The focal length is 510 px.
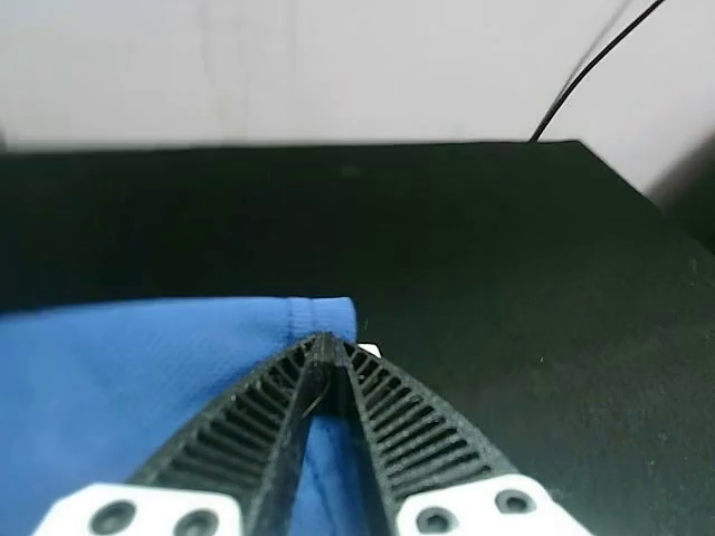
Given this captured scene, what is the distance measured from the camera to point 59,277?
185mm

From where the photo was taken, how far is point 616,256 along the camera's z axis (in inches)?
10.33

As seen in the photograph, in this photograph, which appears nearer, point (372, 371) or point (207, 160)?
point (372, 371)

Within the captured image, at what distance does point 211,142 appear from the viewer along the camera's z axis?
268 mm

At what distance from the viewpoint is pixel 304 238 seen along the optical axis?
0.225 metres

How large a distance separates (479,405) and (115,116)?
0.208 metres

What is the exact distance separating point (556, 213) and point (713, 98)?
0.215m

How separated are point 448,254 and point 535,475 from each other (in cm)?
10.2

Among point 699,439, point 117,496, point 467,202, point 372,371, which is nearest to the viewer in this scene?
point 117,496

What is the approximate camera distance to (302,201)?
0.793ft

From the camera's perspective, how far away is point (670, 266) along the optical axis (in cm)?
26.7

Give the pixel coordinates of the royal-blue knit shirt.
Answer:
(135, 369)

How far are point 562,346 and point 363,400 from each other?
0.138 m

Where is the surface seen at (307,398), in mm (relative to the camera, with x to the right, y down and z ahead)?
(-10, 31, 113)

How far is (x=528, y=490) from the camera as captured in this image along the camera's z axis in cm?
7.9

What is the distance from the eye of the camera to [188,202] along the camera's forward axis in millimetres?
226

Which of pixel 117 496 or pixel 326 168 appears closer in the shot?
pixel 117 496

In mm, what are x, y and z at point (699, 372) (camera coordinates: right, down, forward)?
(150, 48, 218)
